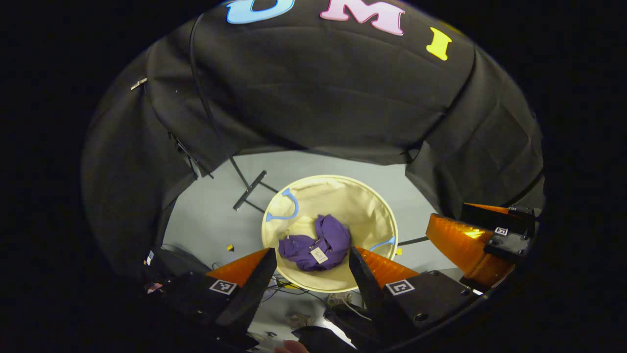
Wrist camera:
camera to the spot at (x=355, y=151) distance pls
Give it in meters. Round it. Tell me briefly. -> The distance between the lens and the spot at (x=355, y=151) is 0.82 m.
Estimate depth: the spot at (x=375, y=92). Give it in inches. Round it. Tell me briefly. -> The distance between the lens and the spot at (x=375, y=92) is 19 in.
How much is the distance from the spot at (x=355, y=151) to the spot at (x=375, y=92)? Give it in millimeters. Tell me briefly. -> As the crow flies, the spot at (x=355, y=151) to the spot at (x=375, y=92) is 393 mm.
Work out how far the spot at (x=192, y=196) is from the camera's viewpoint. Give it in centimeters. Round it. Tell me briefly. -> The depth of the spot at (x=192, y=196) is 69 cm.
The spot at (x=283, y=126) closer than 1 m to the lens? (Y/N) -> Y
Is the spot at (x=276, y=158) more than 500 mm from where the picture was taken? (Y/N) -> Y
